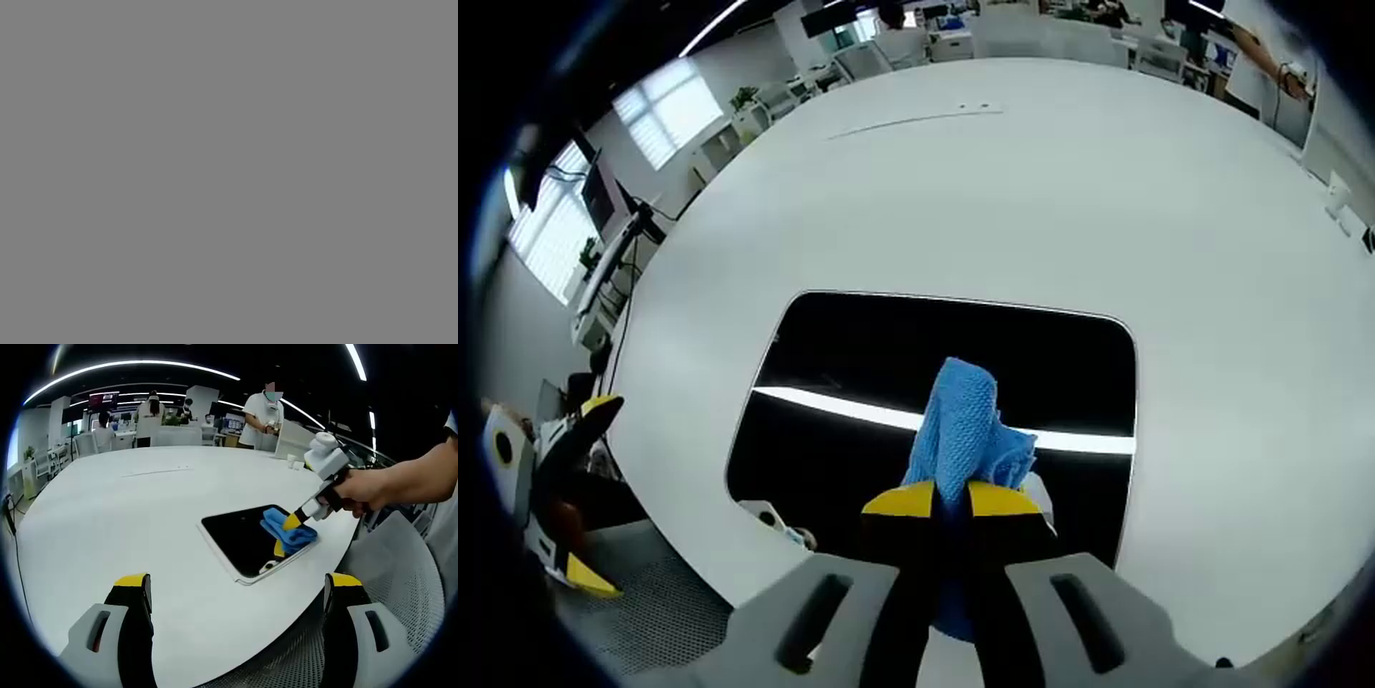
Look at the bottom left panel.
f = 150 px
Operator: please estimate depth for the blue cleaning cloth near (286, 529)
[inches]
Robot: About 11.4 in from the camera.
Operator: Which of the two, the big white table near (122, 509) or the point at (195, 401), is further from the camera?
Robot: It would be the point at (195, 401).
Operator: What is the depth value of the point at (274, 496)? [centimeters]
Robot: Roughly 49.4 cm.
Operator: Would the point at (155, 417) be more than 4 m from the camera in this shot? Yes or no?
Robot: no
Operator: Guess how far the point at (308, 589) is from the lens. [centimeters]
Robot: The camera is 20.4 cm from the point at (308, 589).
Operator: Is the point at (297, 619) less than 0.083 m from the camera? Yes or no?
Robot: no
